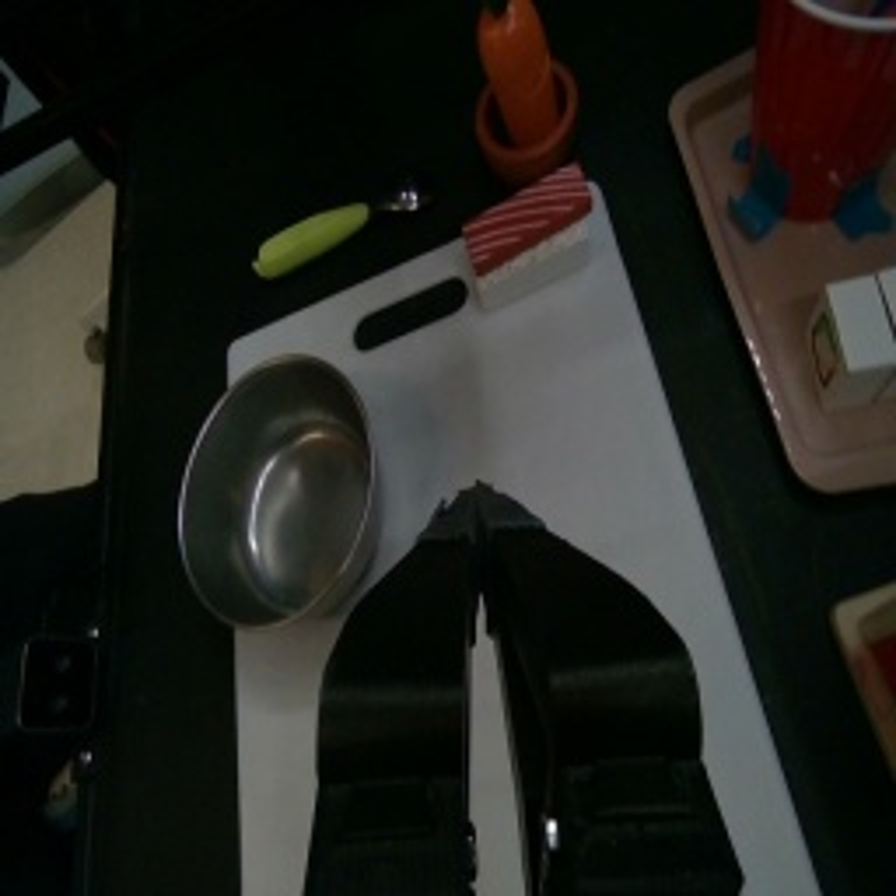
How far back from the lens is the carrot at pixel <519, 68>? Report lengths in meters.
Roughly 0.313 m.
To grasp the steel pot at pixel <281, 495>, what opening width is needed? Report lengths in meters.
roughly 0.106 m
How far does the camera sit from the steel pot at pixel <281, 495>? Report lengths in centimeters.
It's roughly 34.5 cm from the lens.
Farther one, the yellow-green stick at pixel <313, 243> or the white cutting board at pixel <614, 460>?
It's the yellow-green stick.
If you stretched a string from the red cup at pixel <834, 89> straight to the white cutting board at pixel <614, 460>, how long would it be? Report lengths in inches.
Around 6.3 in, point to point.
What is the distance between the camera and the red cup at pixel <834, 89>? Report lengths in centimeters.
Roughly 24.1 cm from the viewpoint.
